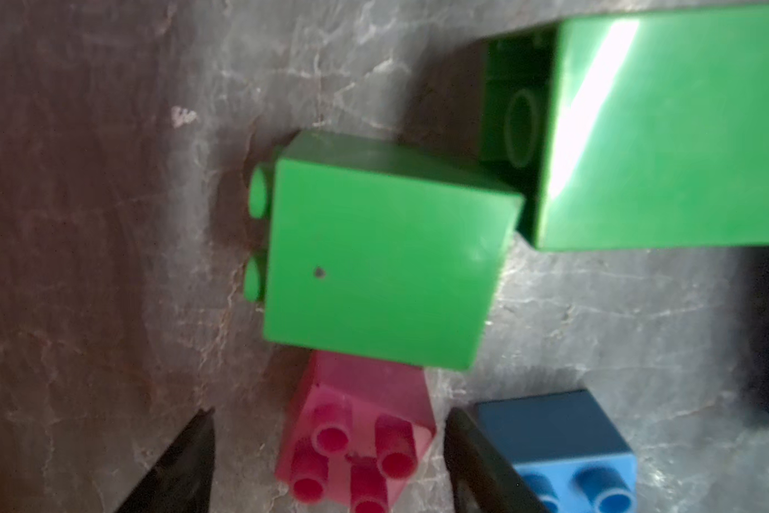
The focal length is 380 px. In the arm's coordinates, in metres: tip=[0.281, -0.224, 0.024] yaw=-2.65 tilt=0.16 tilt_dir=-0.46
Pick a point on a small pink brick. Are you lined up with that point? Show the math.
Small pink brick: at (355, 457)
Going straight down, the gripper lands at: (327, 434)
Gap right in the image ≈ 0.008 m
Gap up in the image ≈ -0.003 m
Image right, in the arm's axes = (cos(yaw), sin(yaw)) = (cos(-2.65), sin(-2.65)) = (-0.882, -0.472)
Image up, in the arm's axes = (-sin(yaw), cos(yaw)) = (0.472, -0.882)
Move = gap right × image right + gap up × image up = 0.008 × (-0.882, -0.472) + (-0.003) × (0.472, -0.882) = (-0.008, -0.001) m
Target = tip + move = (0.281, -0.224) + (-0.008, -0.001) = (0.273, -0.225) m
Distance to move = √((-0.008)² + (-0.001)²) = 0.008 m
Lined up (within 0.02 m)? 0.008 < 0.02, so yes
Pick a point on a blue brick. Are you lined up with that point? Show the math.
Blue brick: at (575, 468)
Going straight down, the gripper lands at: (327, 434)
Gap right in the image ≈ 0.060 m
Gap up in the image ≈ -0.004 m
Image right, in the arm's axes = (cos(yaw), sin(yaw)) = (cos(-2.65), sin(-2.65)) = (-0.882, -0.472)
Image up, in the arm's axes = (-sin(yaw), cos(yaw)) = (0.472, -0.882)
Move = gap right × image right + gap up × image up = 0.060 × (-0.882, -0.472) + (-0.004) × (0.472, -0.882) = (-0.055, -0.025) m
Target = tip + move = (0.281, -0.224) + (-0.055, -0.025) = (0.226, -0.249) m
Distance to move = √((-0.055)² + (-0.025)²) = 0.060 m
Lined up (within 0.02 m)? 0.060 ≥ 0.02, so no
